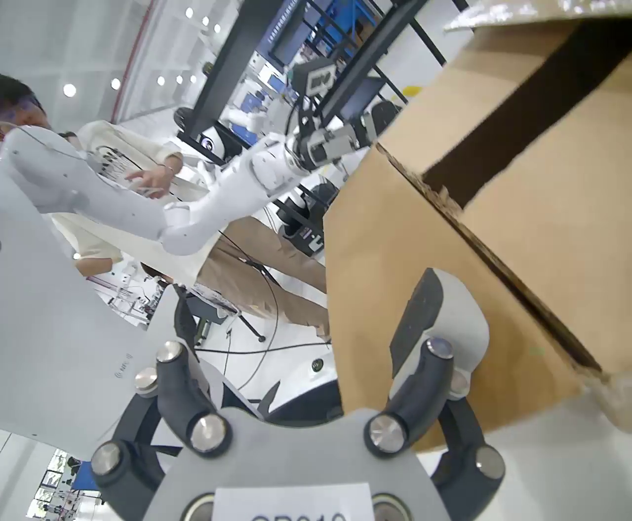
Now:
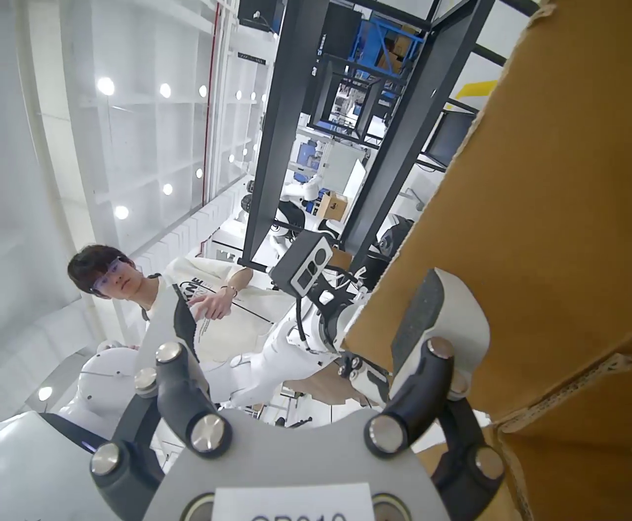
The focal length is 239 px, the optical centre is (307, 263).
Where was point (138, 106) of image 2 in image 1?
out of view
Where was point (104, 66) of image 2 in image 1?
out of view
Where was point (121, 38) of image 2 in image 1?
out of view
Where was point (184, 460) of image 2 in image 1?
on the gripper
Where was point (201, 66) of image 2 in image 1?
out of view
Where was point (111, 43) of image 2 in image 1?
out of view
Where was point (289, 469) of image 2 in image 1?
on the gripper
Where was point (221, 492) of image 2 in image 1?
on the gripper
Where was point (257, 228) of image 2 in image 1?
[207, 107]
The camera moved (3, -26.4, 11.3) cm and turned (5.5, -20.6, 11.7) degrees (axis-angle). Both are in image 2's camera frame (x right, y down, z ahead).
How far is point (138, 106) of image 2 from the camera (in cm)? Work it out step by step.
In image 1: out of view, so can't triangulate
Depth by eye ≈ 373.5 cm
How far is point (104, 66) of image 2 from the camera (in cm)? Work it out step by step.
In image 1: out of view, so can't triangulate
Depth by eye ≈ 297.0 cm
